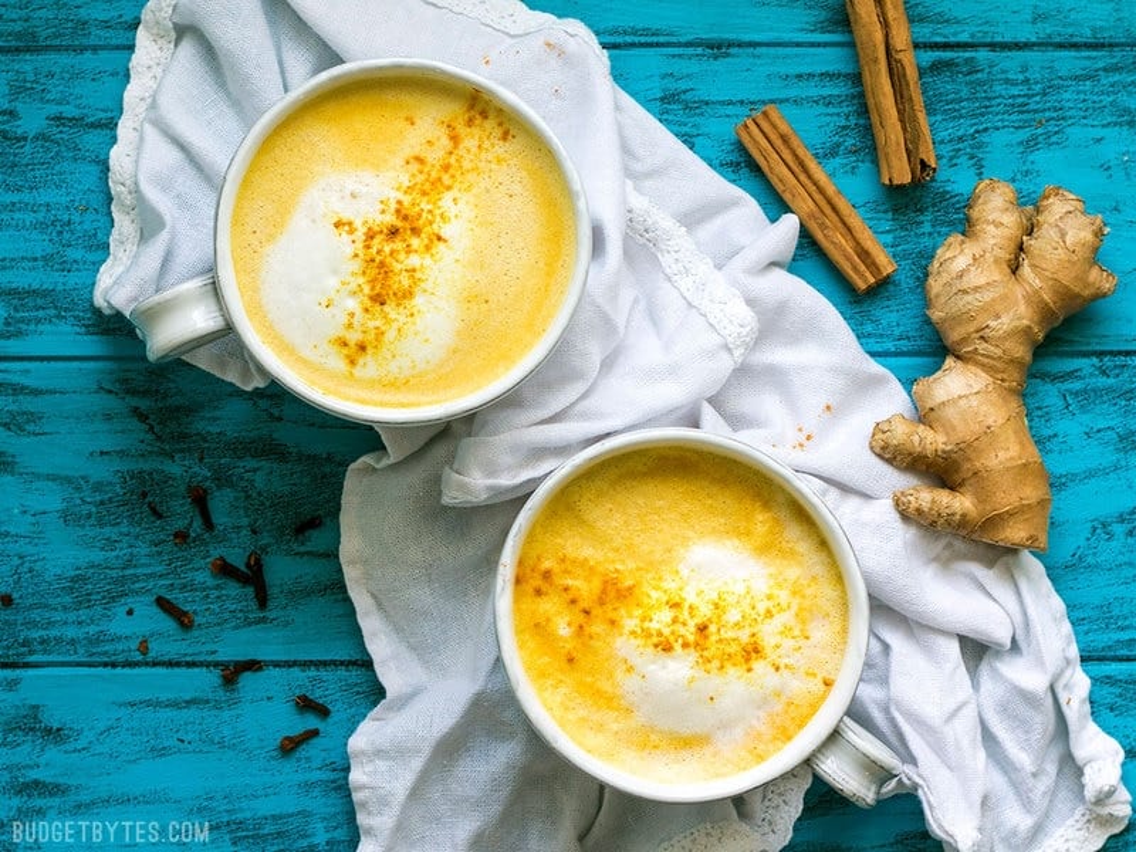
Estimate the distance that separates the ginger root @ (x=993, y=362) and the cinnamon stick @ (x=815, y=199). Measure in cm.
7.2 centimetres
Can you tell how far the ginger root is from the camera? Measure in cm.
57.2 centimetres
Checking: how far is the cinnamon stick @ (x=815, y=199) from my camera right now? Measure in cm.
58.8 centimetres
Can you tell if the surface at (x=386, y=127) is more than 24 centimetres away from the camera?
yes
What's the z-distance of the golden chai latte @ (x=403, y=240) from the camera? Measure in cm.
52.4 centimetres
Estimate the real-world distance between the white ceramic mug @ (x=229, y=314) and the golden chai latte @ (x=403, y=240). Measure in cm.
5.0 centimetres
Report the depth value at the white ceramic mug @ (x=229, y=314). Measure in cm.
51.9 centimetres
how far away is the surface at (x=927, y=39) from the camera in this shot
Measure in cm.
59.6 centimetres
